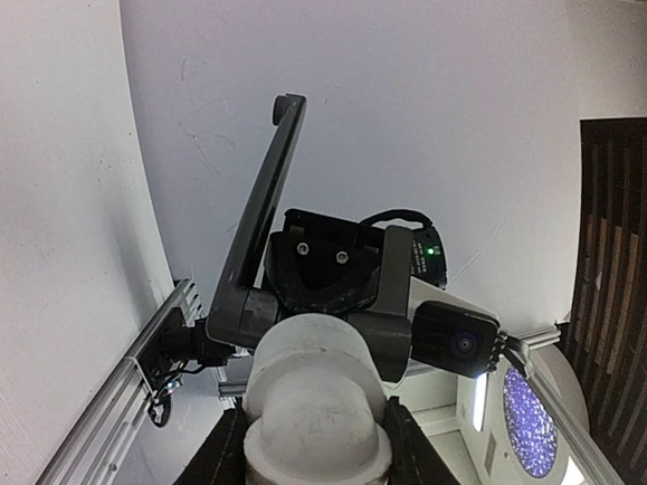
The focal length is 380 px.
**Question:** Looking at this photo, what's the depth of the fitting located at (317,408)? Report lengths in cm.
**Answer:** 7.2

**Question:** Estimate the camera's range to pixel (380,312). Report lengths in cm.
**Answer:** 16.8

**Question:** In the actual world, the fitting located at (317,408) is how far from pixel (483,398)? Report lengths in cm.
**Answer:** 507.2

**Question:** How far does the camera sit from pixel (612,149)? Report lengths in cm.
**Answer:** 174.7

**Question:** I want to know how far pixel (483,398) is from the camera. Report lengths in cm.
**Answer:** 428.7

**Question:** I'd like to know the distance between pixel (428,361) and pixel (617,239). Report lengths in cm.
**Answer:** 237.3

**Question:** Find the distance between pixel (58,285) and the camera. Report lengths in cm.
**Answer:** 40.5

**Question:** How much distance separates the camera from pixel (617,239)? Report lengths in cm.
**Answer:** 183.4

